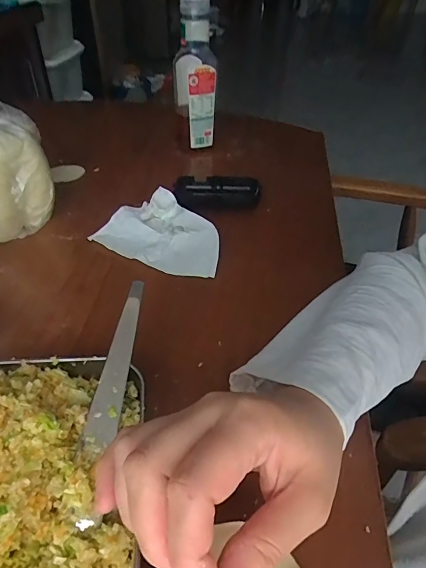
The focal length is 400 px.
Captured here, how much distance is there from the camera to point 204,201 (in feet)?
1.778

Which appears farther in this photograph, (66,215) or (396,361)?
(66,215)

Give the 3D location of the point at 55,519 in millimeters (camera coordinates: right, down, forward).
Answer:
(-87, 131, 214)

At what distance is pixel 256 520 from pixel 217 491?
0.109 feet

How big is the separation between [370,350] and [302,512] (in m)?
0.136

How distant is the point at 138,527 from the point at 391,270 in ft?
0.930

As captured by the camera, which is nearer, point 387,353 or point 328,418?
point 328,418

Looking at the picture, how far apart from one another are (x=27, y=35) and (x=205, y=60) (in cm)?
87.6

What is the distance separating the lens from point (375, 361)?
27.4 centimetres

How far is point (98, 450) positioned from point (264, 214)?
375 millimetres

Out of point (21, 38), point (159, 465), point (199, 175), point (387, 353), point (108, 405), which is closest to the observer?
point (159, 465)

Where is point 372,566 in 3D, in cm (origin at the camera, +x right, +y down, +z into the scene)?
(9.5, 16.8, 23.5)

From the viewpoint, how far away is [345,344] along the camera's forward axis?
274 millimetres

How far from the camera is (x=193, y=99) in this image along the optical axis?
2.031 ft

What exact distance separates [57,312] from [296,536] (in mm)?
294

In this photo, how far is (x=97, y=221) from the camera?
0.510m

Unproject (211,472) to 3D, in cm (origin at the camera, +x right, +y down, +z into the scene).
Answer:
(0.0, 7.3, 15.2)

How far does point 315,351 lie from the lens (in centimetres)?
27.6

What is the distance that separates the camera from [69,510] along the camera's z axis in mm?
216

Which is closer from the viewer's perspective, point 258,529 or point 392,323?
point 258,529

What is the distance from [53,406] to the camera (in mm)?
247

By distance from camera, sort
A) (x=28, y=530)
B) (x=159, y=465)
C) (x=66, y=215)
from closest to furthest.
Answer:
(x=159, y=465), (x=28, y=530), (x=66, y=215)

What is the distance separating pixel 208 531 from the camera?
0.465ft
